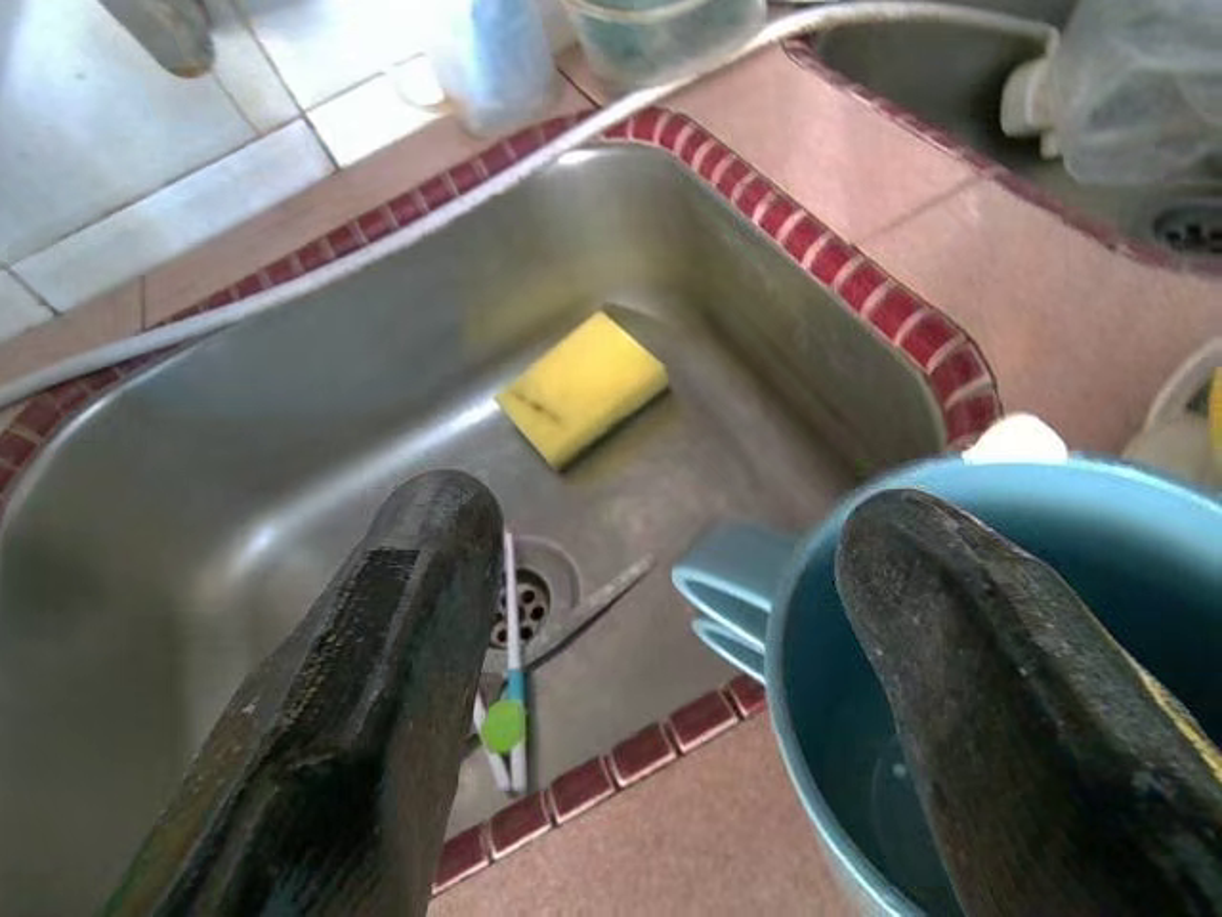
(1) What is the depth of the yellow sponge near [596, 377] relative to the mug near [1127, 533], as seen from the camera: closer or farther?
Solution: farther
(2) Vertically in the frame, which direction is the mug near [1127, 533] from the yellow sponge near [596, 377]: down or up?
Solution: down
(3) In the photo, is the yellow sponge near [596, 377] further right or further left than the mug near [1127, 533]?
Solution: left
